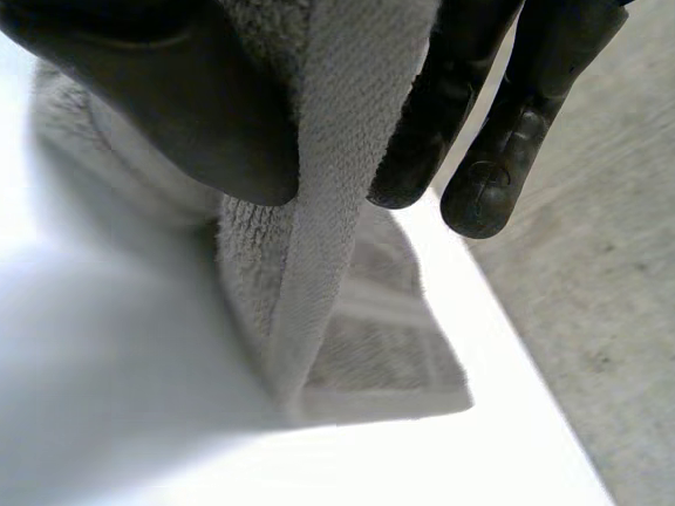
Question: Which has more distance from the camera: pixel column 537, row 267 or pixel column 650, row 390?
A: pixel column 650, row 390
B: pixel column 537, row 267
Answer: B

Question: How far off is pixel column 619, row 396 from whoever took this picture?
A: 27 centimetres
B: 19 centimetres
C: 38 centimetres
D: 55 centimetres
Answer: D

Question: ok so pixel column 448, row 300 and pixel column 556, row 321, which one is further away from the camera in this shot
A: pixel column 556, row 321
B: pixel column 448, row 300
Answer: A

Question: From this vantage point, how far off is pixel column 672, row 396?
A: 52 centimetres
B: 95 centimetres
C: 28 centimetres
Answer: A

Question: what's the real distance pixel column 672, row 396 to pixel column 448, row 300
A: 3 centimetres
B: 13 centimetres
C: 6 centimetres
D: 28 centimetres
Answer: D

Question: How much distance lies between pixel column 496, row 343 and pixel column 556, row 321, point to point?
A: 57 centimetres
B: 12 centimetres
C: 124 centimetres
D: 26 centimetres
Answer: B

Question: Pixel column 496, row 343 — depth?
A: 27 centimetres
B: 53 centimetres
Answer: B

